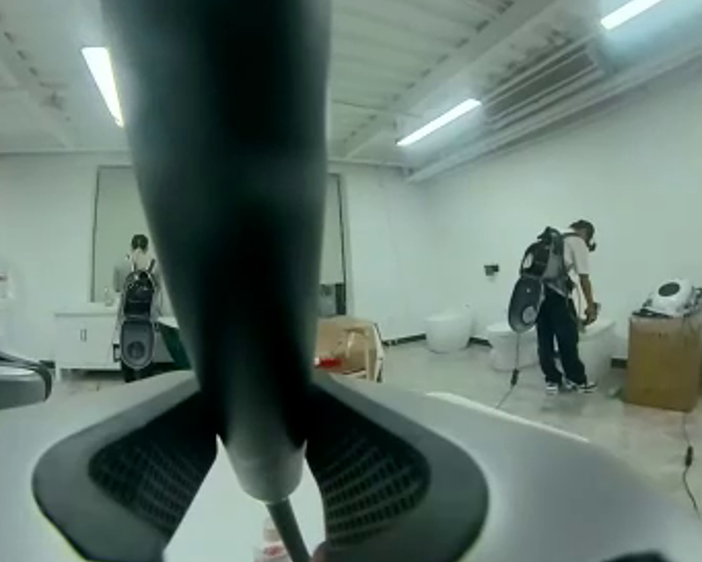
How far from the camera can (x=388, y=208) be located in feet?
16.747

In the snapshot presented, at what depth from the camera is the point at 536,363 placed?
3.671 meters

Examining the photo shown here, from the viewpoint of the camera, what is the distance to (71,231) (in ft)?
9.673

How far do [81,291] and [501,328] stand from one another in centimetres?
518.1

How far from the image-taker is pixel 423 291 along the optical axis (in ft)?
17.596

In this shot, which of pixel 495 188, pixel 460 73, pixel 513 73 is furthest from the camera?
pixel 495 188

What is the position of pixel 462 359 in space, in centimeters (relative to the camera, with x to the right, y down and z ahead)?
(146.0, 103.1, 418.8)

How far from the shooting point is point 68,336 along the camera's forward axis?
8.529 ft

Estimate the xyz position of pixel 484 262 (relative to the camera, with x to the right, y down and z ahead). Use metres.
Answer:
(1.945, -0.226, 4.572)

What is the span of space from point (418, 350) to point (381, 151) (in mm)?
3051

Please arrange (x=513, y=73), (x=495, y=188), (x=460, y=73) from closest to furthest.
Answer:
(x=460, y=73)
(x=513, y=73)
(x=495, y=188)

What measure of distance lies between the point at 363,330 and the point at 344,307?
2104 mm

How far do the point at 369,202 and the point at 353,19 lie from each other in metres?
3.177

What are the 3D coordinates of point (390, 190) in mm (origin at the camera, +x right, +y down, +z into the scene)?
(686, -1483, 5129)

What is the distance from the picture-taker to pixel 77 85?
180.2 centimetres

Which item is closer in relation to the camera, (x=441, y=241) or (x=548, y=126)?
(x=548, y=126)

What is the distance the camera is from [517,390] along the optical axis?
3.039 m

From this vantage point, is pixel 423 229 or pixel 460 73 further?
pixel 423 229

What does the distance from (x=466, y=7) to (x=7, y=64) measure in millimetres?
3671

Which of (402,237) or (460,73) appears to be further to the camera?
(402,237)

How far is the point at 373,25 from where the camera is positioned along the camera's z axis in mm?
1969

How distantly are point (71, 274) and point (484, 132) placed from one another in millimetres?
5687

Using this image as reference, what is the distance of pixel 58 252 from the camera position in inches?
113.00
